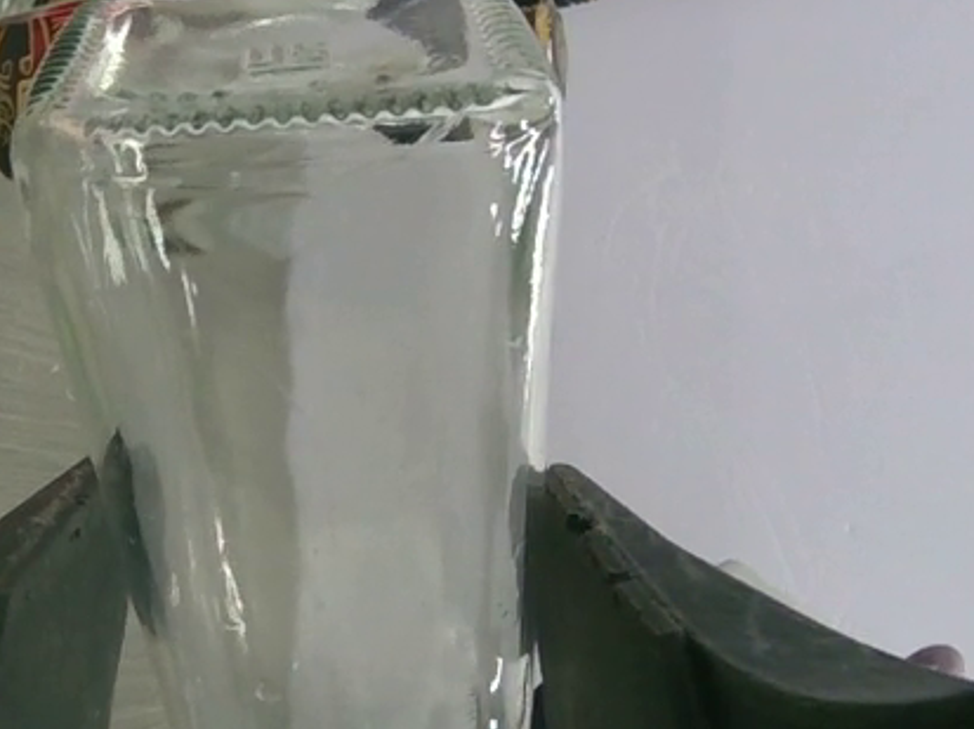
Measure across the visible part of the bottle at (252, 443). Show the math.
Physical size ~ 5.8 cm
Endpoints: (88, 443), (538, 443)
Apparent size = 538 - 88 = 450 px
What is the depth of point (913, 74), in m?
0.700
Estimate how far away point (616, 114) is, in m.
0.773
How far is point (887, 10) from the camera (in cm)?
71.4
